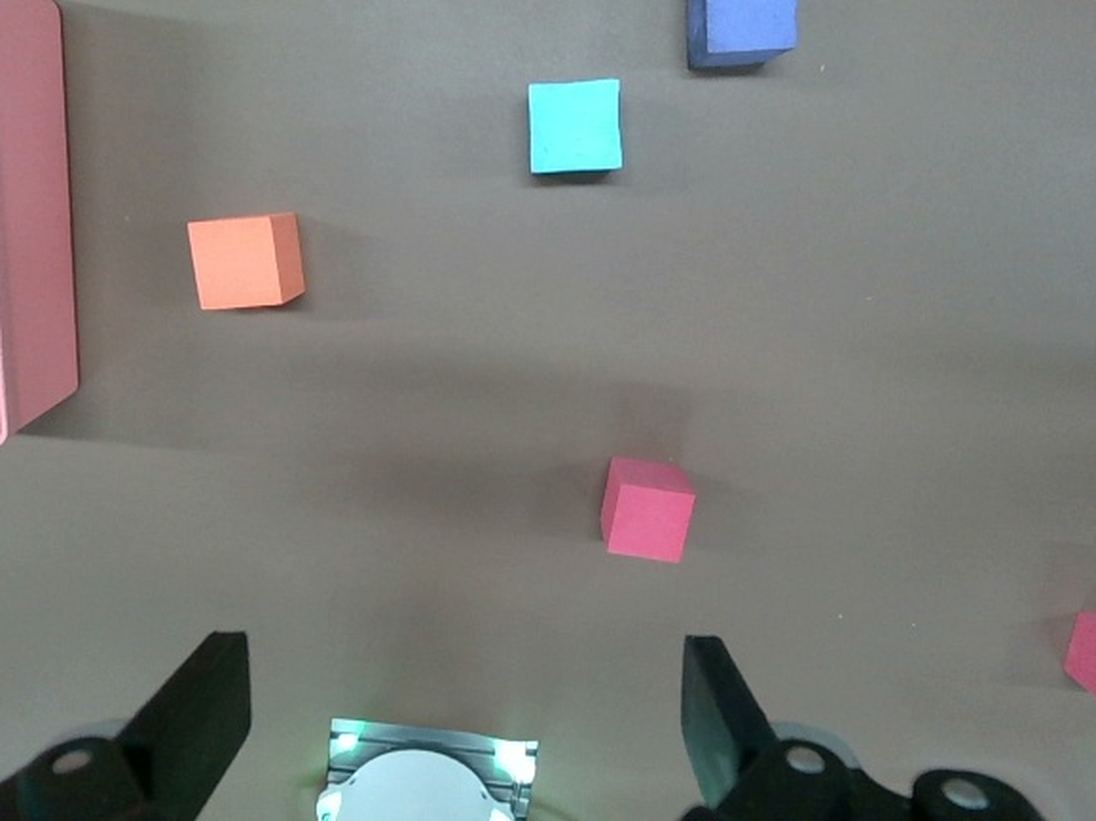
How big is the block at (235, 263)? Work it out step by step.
Real span: about 7.5 cm
Edge pixels: (194, 268), (300, 256)
Apparent span = sqrt((300 - 194)^2 + (268 - 256)^2) = 107 px
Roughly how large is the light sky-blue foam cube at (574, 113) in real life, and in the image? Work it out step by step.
Real span: about 5.9 cm
Edge pixels: (573, 81), (577, 172)
Apparent span = sqrt((577 - 573)^2 + (172 - 81)^2) = 91 px
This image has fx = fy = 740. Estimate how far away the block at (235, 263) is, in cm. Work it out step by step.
Depth = focal length * real span / apparent span = 740 * 7.5 / 107 = 51.9 cm
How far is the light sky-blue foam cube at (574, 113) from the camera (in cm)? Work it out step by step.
Depth = focal length * real span / apparent span = 740 * 5.9 / 91 = 48.0 cm
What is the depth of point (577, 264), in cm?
57.6
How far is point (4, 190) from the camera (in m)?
0.480
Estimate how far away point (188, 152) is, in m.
0.556
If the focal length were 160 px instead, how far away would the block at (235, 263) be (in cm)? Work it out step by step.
Depth = focal length * real span / apparent span = 160 * 7.5 / 107 = 11.2 cm
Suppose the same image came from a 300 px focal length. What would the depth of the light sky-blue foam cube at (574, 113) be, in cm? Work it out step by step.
Depth = focal length * real span / apparent span = 300 * 5.9 / 91 = 19.5 cm
